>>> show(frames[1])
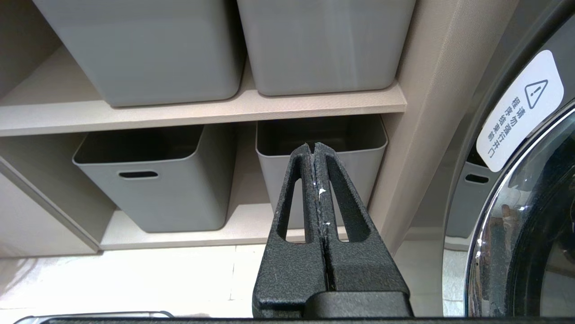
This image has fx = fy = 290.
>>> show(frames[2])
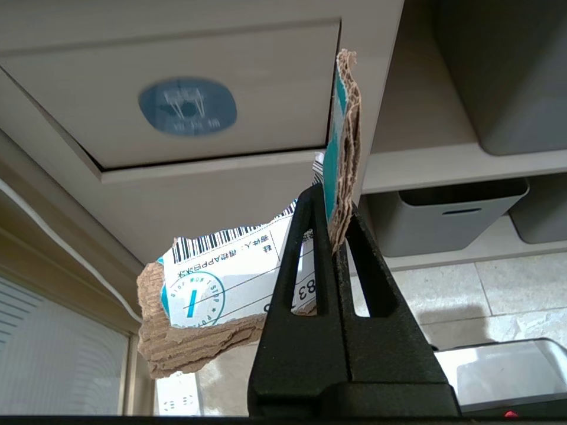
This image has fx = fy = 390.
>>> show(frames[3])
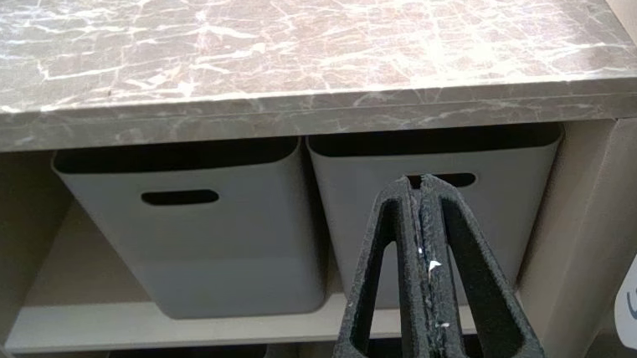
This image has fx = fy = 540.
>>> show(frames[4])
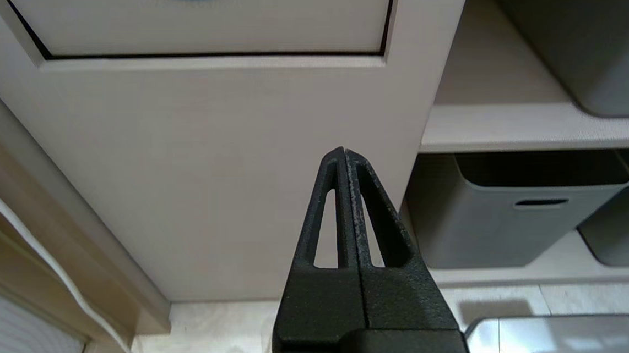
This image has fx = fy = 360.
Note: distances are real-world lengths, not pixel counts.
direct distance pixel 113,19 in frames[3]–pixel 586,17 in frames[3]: 16in.
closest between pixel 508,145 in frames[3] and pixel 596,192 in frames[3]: Pixel 596,192 in frames[3].
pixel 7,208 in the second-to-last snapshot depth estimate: 32in.
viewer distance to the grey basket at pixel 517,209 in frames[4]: 22in.
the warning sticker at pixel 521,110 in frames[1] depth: 9in.
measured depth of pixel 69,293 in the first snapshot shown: 29in.
